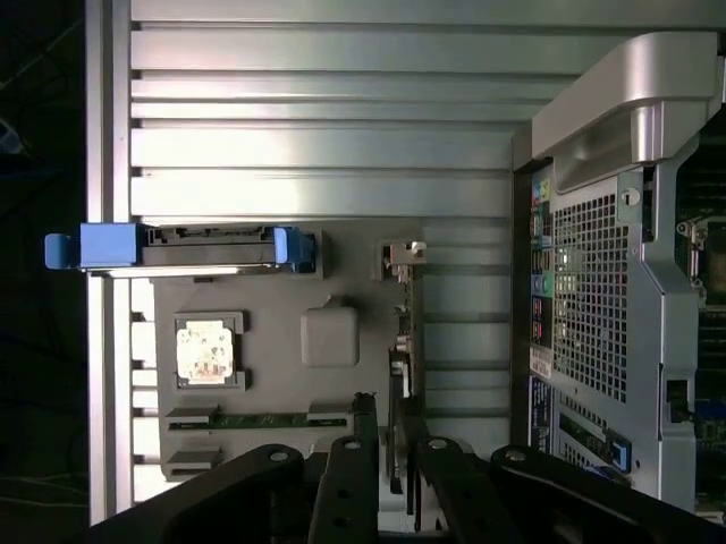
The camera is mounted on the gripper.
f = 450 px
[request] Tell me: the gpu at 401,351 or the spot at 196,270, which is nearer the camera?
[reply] spot at 196,270
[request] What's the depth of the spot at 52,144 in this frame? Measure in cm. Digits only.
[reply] 118.3
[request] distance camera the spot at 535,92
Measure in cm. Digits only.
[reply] 36.2
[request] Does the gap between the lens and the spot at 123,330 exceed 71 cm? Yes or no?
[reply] no
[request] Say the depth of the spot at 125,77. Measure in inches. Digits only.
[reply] 14.4
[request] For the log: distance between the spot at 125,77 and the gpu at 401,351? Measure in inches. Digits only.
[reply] 12.5
